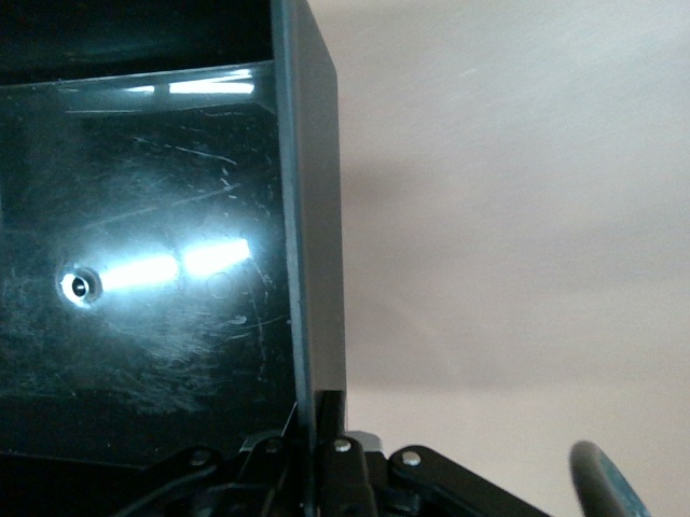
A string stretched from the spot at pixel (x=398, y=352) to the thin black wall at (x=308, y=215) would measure 19.5 cm.
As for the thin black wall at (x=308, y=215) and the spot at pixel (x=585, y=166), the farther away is the spot at pixel (x=585, y=166).
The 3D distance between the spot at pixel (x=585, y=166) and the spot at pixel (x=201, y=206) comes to 22.4 cm.
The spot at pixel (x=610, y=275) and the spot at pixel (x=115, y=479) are 33.0 cm apart.
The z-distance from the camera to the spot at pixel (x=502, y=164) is 25.4 cm.
